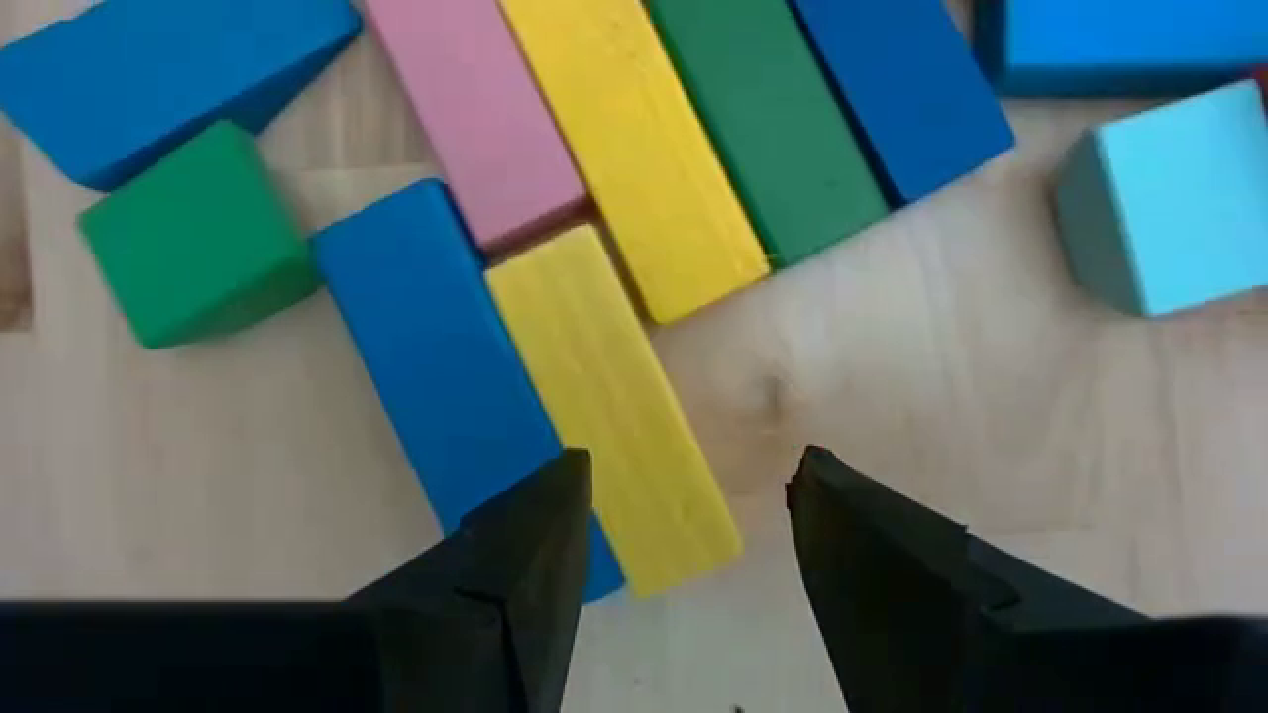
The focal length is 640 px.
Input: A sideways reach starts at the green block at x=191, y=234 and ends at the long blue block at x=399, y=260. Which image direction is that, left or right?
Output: right
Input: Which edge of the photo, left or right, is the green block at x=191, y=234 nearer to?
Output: left
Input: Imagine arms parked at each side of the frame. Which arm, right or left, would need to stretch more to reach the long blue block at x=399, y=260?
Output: right
